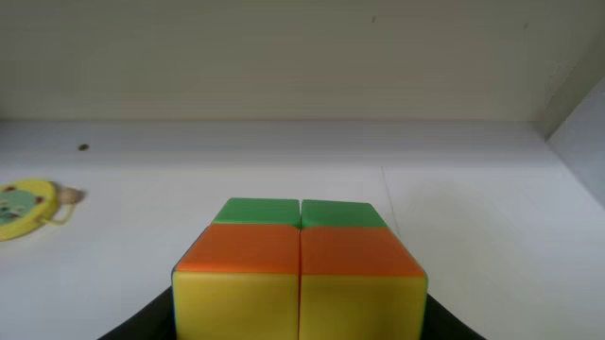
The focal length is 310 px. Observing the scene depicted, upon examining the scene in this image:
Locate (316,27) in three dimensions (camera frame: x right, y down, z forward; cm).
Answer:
(1.2, -11.3, 24.1)

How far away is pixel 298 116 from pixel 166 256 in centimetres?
17.0

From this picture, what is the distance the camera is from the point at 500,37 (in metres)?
0.26

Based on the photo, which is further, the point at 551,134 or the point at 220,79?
the point at 551,134

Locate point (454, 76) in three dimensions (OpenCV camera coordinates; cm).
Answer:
(14.2, -8.9, 28.5)

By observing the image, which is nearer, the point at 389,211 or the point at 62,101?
the point at 389,211

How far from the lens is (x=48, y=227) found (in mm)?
221

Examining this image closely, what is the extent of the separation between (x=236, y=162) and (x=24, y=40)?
7.06 inches

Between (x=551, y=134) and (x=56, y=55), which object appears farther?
(x=551, y=134)

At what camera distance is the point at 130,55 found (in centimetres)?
24.4

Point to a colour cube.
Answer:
[302,269]

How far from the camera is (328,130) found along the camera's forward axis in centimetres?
30.9

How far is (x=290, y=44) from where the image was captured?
24.9cm

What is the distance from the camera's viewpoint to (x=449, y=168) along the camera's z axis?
0.28 m

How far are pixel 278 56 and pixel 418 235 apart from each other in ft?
0.59

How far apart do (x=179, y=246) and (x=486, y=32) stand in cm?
29.9

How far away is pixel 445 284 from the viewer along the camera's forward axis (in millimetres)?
205

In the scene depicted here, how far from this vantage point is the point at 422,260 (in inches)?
8.56
